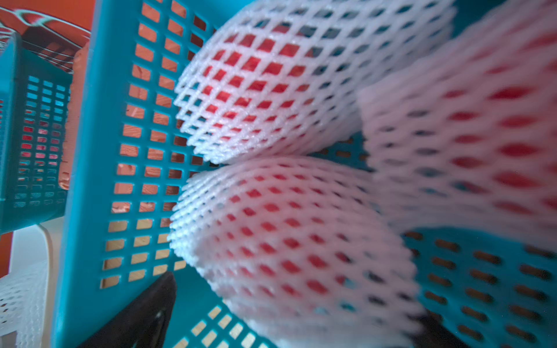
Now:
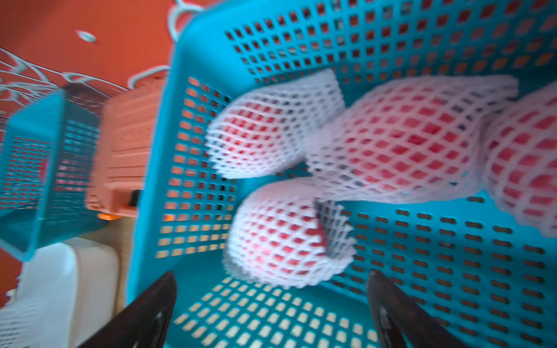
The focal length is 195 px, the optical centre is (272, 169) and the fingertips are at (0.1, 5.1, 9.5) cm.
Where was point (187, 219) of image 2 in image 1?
[153, 226]
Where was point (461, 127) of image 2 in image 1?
out of view
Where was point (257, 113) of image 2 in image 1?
[263, 36]
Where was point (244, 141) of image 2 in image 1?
[236, 93]
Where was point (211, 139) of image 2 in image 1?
[181, 92]
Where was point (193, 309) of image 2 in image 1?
out of view
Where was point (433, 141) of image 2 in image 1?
out of view
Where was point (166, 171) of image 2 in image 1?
[107, 151]
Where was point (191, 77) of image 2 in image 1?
out of view
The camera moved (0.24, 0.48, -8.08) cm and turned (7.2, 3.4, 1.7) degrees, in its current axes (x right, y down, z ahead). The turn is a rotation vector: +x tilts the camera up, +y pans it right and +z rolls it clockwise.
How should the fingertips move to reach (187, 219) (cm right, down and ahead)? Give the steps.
Match in image 1: (153, 226)
Lens distortion: small
Without the rotation = (153, 226) rotated by (-7.2, -3.4, -1.7) degrees = (132, 261)
Parallax in x = 132 - 187 = -55 px
Pixels from centre = 132 - 272 = -140 px
Depth = (focal length × move right - pixels from centre × move ahead) / parallax = (195 × 0.24 - (-140) × (-8.08)) / (-55) = (46.8 - 1131.2) / (-55) = -1084.4 / (-55) = 19.7 cm
Right of the camera ≈ -8.5 cm
Down from the camera ≈ 4.7 cm
Offset = (right, down, depth) - fingertips = (-8.5, 4.7, 19.7) - (0.1, 5.1, 9.5) = (-8.6, -0.4, 10.2) cm
Would the fingertips close on that exact spot? no
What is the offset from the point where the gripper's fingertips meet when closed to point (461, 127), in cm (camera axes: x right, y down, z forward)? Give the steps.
Match in image 1: out of view, so can't triangulate
Depth ≈ 11.1 cm
Right of the camera ≈ 10.8 cm
Down from the camera ≈ -2.2 cm
Offset = (right, down, depth) - fingertips = (10.8, -2.2, 11.1) - (0.1, 5.1, 9.5) = (10.7, -7.3, 1.6) cm
Would the fingertips close on that exact spot? no
